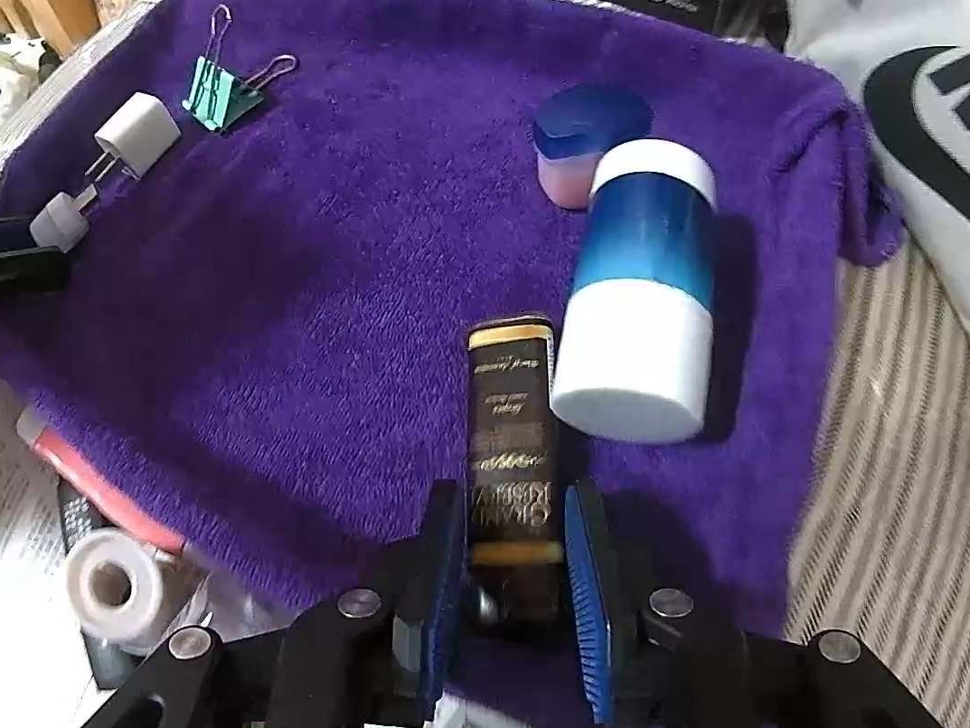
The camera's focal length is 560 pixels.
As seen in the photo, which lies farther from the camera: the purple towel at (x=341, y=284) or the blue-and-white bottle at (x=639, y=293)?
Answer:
The purple towel
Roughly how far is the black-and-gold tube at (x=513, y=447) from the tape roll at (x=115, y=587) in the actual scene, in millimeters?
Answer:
About 107 mm
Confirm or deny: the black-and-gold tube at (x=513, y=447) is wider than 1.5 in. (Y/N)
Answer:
N
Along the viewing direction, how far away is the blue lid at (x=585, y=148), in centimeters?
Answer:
About 14.8 cm
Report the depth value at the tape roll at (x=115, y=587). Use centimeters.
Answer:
About 10.1 cm
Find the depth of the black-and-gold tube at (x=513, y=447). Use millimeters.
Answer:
About 129 mm
